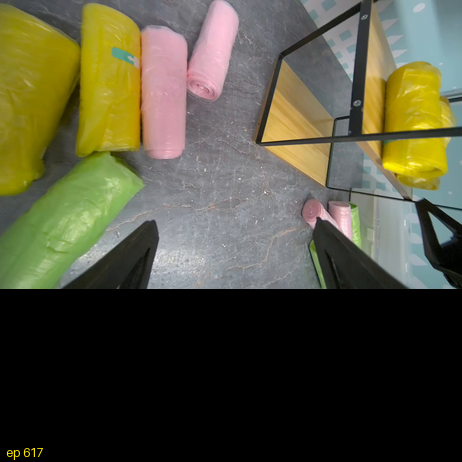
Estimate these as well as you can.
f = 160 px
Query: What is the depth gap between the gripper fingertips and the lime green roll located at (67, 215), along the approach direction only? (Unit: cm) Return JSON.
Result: {"estimate_cm": 2.8}
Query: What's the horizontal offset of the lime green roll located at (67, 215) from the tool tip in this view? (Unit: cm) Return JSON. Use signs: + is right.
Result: {"right_cm": -13.4}
